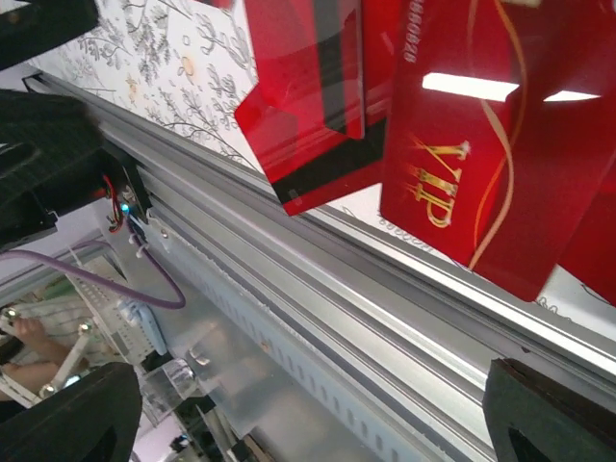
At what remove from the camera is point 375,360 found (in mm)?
190

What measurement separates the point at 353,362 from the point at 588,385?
11.5 centimetres

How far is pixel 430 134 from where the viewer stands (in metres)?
0.108

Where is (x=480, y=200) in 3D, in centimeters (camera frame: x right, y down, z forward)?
(4.4, -0.8, 10.6)

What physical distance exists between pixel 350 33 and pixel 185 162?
0.186 m

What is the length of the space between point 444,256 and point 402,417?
0.344 feet

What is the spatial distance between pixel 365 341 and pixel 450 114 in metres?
0.120

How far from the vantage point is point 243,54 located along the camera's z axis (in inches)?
6.27

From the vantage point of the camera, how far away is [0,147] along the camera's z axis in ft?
0.381

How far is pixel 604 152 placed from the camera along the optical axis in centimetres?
7.9

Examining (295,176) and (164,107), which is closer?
(295,176)

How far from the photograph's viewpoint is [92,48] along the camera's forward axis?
0.976ft

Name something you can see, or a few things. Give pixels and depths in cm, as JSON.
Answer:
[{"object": "red VIP card", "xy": [495, 164], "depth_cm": 9.8}]

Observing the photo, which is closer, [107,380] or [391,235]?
[107,380]

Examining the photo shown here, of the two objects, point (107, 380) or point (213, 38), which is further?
point (213, 38)

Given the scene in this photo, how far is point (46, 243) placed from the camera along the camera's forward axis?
709 mm

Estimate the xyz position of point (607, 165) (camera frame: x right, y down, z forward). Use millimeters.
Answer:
(59, -13, 80)

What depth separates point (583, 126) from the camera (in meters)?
0.080
